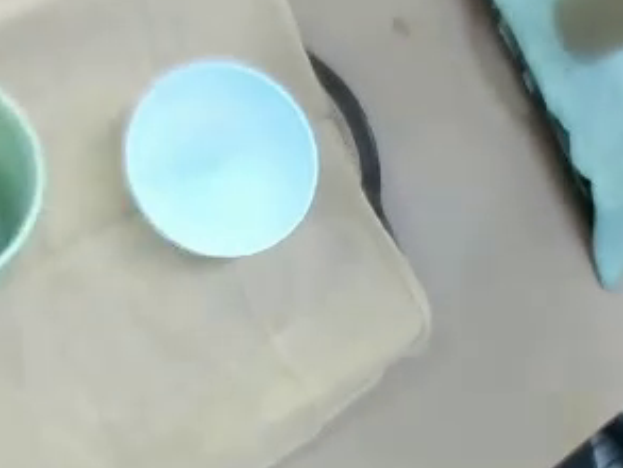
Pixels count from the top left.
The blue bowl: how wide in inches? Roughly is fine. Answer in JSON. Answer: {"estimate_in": 4}
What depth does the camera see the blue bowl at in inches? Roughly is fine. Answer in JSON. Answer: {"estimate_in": 17}
